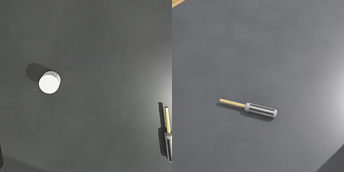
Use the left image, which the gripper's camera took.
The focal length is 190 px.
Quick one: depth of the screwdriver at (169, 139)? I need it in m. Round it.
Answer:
The camera is 0.36 m from the screwdriver at (169, 139).
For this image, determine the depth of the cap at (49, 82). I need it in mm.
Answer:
The depth is 313 mm.
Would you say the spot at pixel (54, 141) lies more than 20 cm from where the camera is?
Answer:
yep
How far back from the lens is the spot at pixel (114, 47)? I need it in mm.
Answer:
Somewhere near 322 mm.
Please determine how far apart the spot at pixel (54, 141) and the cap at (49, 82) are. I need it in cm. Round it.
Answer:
Just about 14 cm.
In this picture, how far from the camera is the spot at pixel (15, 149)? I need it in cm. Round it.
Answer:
Estimated at 38 cm.
